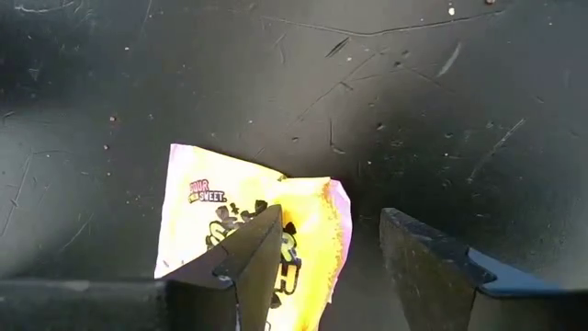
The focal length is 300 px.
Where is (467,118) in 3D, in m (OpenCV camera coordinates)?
(0.053, -0.016, 0.093)

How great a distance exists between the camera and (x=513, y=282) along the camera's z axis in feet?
0.175

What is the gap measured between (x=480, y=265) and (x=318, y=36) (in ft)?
0.268

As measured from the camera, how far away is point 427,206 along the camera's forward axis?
3.92 inches

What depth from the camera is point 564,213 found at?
9.0 centimetres

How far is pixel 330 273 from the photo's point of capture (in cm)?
10.6

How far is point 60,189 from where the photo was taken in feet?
0.462

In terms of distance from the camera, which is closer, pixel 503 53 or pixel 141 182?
pixel 503 53

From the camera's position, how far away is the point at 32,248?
0.151 m

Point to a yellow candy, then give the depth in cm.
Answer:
(310, 221), 10.5 cm

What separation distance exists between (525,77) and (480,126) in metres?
0.018

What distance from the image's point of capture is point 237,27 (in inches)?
4.22

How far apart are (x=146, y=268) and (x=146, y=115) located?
68 mm

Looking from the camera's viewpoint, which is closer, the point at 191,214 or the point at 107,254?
the point at 191,214

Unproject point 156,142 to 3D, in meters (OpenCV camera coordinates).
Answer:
(-0.058, -0.011, 0.123)

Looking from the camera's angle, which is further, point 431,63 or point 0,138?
point 0,138

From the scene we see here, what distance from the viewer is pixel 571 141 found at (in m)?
0.087

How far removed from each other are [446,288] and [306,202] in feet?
0.170
